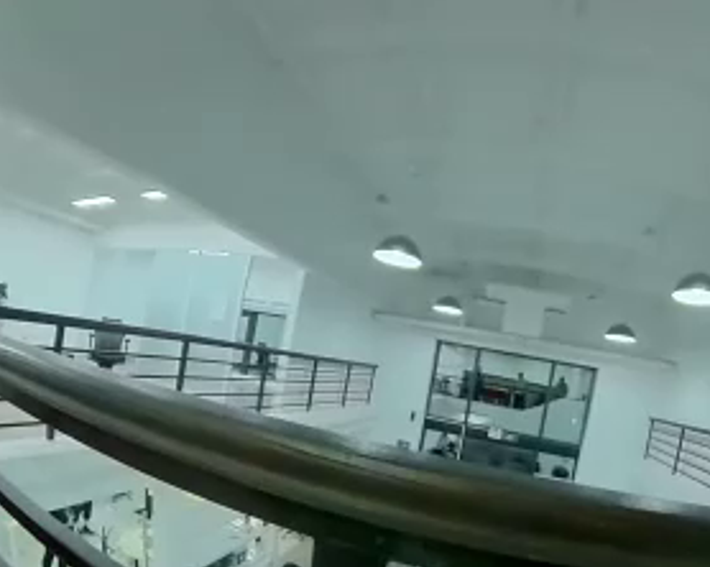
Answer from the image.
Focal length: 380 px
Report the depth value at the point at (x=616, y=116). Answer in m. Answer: 2.77 m
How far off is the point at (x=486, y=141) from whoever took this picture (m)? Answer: 3.73 m
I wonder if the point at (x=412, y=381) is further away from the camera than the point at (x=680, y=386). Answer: Yes
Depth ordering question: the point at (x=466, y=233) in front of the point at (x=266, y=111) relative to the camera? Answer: No
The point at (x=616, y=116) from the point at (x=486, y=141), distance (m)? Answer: 1.27 m
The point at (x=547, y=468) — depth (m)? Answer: 6.06 m
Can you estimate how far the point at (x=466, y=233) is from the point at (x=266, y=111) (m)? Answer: 3.20 m
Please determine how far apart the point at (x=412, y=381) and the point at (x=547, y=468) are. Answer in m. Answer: 3.22 m
